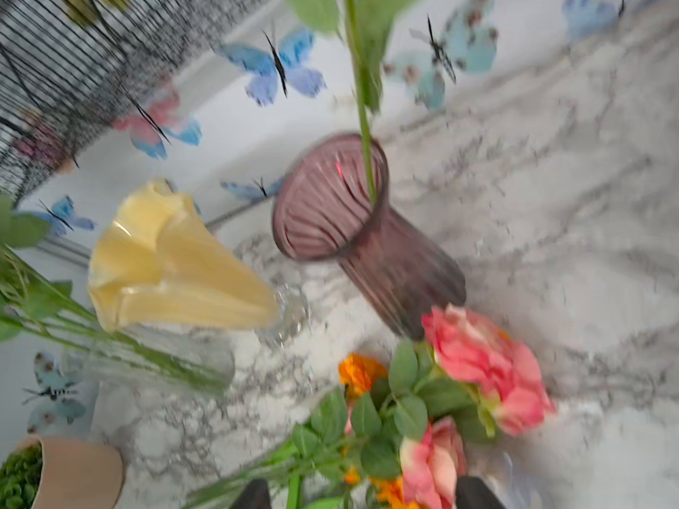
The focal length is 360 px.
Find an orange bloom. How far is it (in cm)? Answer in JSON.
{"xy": [361, 370], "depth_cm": 39.0}
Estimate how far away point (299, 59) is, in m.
0.463
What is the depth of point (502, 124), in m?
0.453
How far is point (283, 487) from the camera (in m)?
0.434
